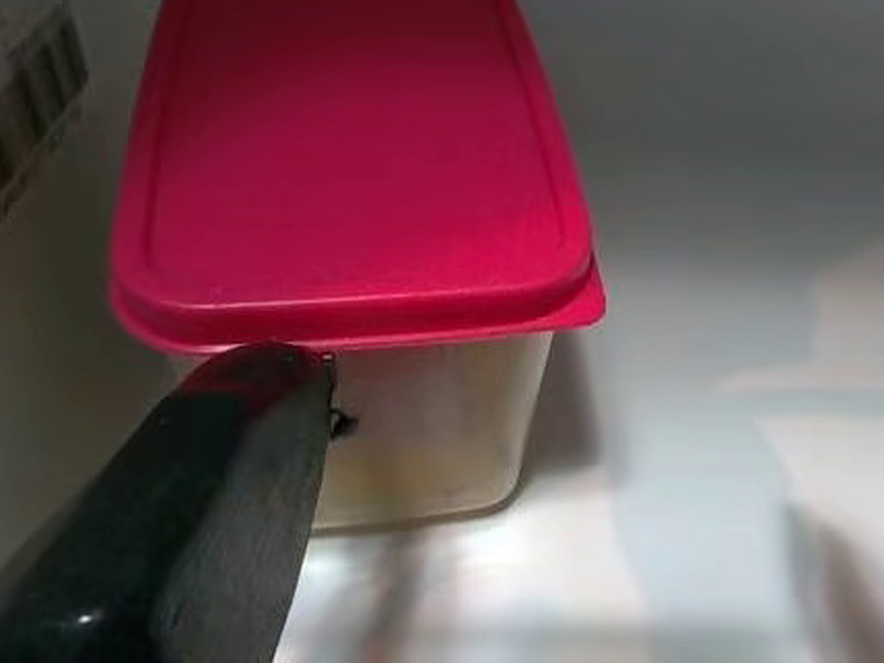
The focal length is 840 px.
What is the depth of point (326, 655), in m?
0.130
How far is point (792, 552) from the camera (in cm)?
15.4
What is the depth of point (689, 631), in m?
0.142
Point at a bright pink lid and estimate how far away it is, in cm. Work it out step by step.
Pixel: (353, 176)
Edge pixels: (128, 152), (565, 140)
Size in pixels = sqrt((565 - 128)**2 + (152 - 140)**2) = 437 px
True size ~ 5.9 cm
Depth = focal length * true size / size in pixels = 840 * 5.9 / 437 = 11.3 cm
